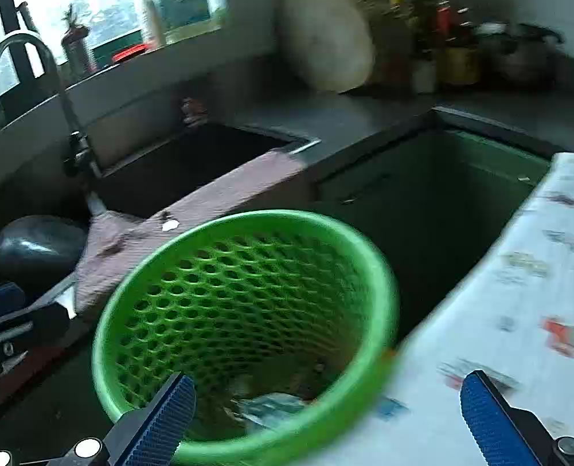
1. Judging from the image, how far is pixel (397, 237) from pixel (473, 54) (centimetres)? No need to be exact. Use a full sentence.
As the crow flies, pixel (397, 237) to pixel (473, 54) is 52 centimeters.
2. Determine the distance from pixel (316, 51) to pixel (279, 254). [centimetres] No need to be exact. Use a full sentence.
As the crow flies, pixel (316, 51) to pixel (279, 254) is 64 centimeters.
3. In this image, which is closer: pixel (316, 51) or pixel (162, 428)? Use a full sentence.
Between pixel (316, 51) and pixel (162, 428), the one more in the foreground is pixel (162, 428).
